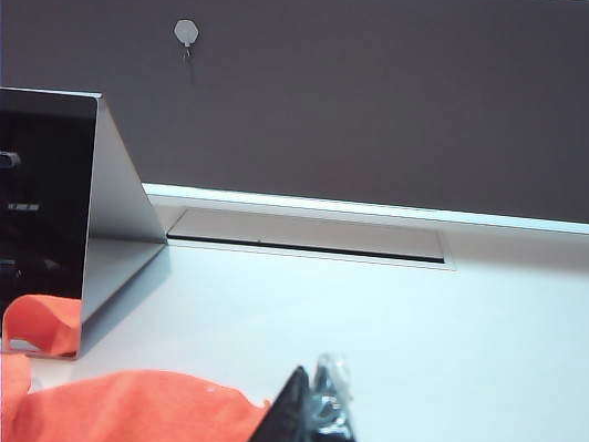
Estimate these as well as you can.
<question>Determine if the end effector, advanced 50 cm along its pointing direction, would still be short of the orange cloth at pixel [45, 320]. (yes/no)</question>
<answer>No.</answer>
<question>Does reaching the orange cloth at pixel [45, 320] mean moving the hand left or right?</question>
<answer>Left.</answer>
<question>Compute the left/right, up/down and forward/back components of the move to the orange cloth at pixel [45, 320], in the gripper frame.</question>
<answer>27.1 cm to the left; 25.4 cm down; 24.5 cm forward.</answer>
